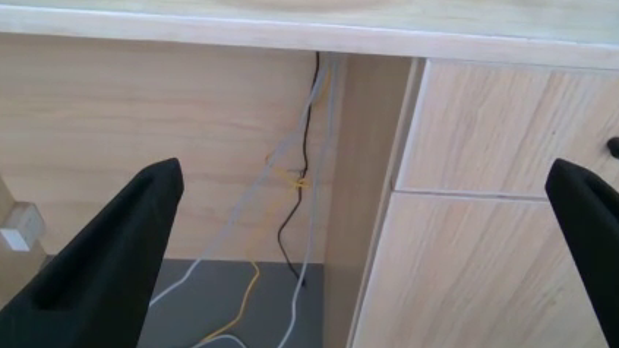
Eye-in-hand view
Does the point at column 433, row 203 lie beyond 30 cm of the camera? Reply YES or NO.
YES.

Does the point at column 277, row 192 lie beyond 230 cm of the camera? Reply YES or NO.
NO.

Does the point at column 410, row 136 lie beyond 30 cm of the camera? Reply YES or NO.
YES.

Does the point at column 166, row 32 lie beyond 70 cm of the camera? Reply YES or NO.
NO.

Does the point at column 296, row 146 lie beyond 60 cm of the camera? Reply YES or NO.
YES.

